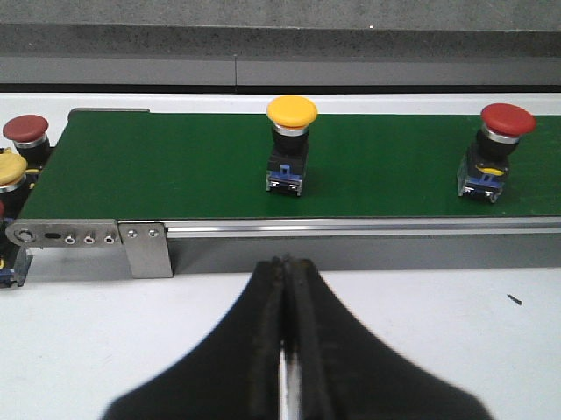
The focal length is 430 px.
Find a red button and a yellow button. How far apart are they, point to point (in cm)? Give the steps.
Red button: at (505, 118), depth ≈ 32.8 cm
Yellow button: at (293, 111), depth ≈ 31.8 cm
Offset in the image plane ≈ 16.1 cm
Depth offset = 32.8 - 31.8 = 1.0 cm
Distance = sqrt(offset in the image plane^2 + depth offset^2) = sqrt(16.1^2 + 1.0^2) = 16.1 cm
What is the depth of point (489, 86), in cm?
63.2
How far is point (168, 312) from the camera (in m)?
0.35
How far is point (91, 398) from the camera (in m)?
0.30
